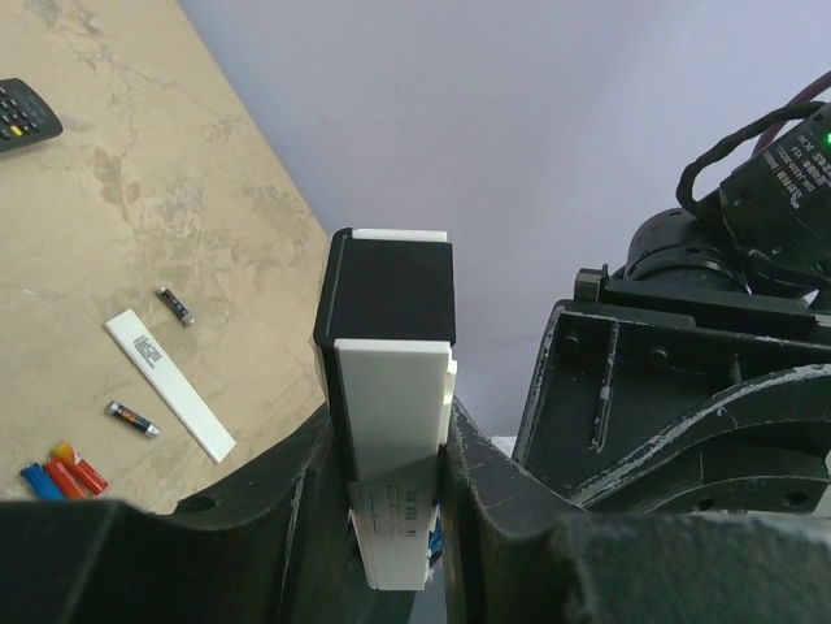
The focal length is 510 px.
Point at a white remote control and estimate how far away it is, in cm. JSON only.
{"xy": [390, 389], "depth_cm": 8.8}
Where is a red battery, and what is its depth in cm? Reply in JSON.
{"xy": [59, 476], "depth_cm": 32.7}
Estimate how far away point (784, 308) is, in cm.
17.3
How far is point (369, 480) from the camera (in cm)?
11.5
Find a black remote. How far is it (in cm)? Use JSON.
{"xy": [25, 111], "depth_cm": 38.7}
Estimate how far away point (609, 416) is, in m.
0.165
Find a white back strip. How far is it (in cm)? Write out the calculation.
Location: (169, 385)
Opposite edges: (116, 316), (226, 456)
Size in pixels = √((226 − 116)² + (456 − 316)²) = 178 px
Actual size ≈ 15.1 cm
Depth = focal length × actual size / size in pixels = 510 × 15.1 / 178 = 43.3 cm
